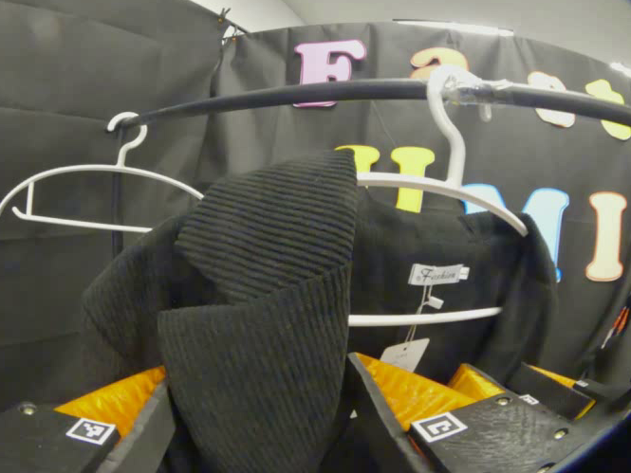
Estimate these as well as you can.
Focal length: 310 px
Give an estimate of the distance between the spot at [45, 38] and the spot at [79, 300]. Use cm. 95.7 centimeters or so.
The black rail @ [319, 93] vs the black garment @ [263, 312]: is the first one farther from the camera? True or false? True.
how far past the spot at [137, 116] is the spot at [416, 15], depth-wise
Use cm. 181.3 centimeters farther.
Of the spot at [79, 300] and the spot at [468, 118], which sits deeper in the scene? The spot at [468, 118], by depth.
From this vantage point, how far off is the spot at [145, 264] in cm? Estimated at 13.0 centimeters.
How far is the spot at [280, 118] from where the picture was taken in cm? 105.8 centimeters from the camera.
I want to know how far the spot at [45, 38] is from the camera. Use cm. Its depth is about 41.5 centimeters.
